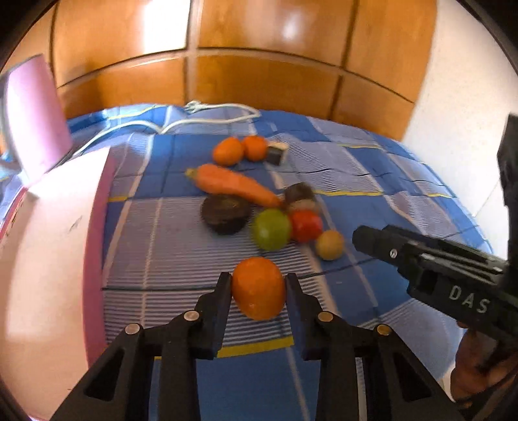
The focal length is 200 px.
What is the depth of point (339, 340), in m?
0.061
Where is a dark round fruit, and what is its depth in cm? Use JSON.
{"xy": [225, 214], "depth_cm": 16.2}
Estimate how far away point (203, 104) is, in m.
0.378
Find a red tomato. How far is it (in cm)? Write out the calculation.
Position in the image: (305, 225)
Endpoints: (303, 209), (309, 242)
Span in pixels = √((309 - 303)² + (242 - 209)²) = 34 px
Actual span ≈ 2.9 cm
Depth = focal length · actual span / span in pixels = 200 · 2.9 / 34 = 17.1 cm
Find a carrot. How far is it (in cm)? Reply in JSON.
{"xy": [234, 183], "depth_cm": 18.7}
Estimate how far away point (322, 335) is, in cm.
6.8
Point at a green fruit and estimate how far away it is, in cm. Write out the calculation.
Position in the image: (271, 229)
Endpoints: (266, 209), (275, 250)
Span in pixels = √((275 - 266)² + (250 - 209)²) = 42 px
Actual span ≈ 3.3 cm
Depth = focal length · actual span / span in pixels = 200 · 3.3 / 42 = 15.7 cm
